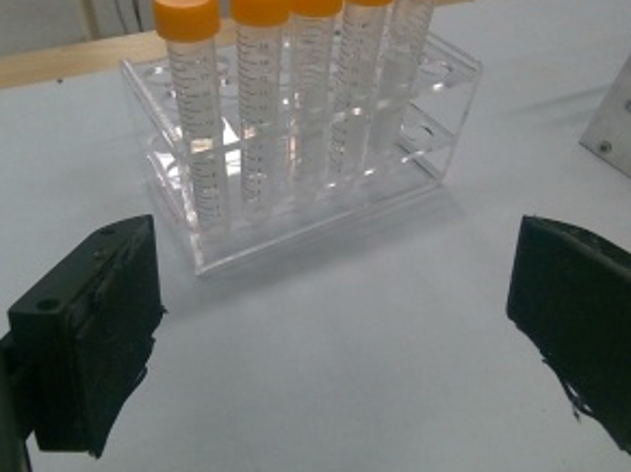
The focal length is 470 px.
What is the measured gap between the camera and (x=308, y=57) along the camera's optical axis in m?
0.18

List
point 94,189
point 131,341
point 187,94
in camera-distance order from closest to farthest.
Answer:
1. point 131,341
2. point 187,94
3. point 94,189

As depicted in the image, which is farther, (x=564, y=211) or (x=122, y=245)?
(x=564, y=211)

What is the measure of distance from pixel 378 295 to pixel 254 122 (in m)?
0.10

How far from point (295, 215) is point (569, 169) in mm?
182

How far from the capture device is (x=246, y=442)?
0.17m

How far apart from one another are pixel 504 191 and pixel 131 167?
0.22 m

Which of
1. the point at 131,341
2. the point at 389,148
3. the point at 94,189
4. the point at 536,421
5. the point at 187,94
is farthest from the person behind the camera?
the point at 94,189

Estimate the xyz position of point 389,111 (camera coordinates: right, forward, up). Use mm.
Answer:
(33, 219, 57)

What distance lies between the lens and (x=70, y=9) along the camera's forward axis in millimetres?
2080

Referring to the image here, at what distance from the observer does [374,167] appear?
0.787ft

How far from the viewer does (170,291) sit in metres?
0.21

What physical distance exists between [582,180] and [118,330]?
29.7cm

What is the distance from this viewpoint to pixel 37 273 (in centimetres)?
21.6

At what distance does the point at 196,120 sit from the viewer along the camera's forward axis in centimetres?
17.1

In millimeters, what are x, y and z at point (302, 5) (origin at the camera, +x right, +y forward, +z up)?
(-5, 165, 81)

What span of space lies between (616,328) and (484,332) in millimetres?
144

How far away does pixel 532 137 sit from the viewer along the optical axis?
1.063ft

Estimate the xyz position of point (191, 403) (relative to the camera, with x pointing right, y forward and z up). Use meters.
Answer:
(-0.048, 0.179, -0.065)

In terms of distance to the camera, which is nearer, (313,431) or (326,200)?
(313,431)

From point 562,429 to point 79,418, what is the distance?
18.2 cm

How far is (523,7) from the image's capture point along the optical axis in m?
0.49

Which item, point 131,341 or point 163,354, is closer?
point 131,341
